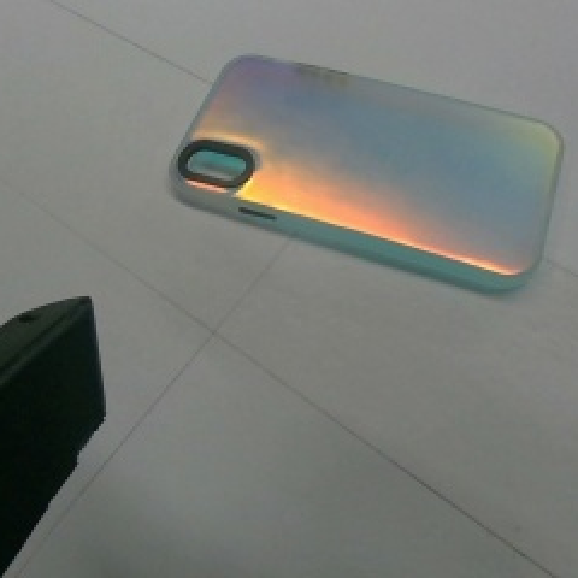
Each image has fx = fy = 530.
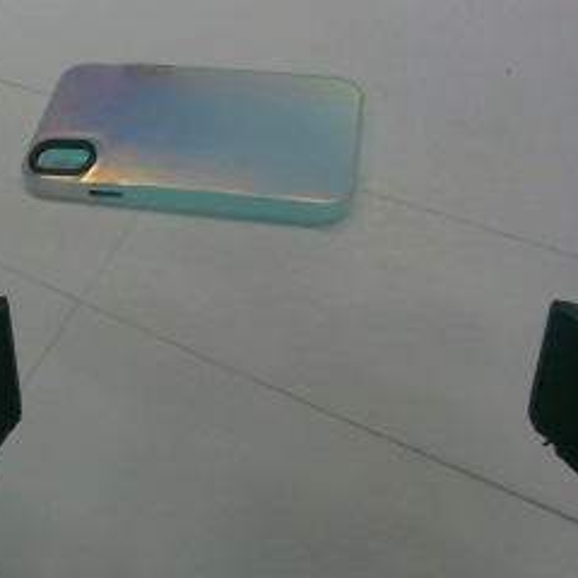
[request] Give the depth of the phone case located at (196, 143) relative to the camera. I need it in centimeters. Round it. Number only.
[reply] 23
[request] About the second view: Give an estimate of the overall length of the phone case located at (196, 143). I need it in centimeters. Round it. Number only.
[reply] 15
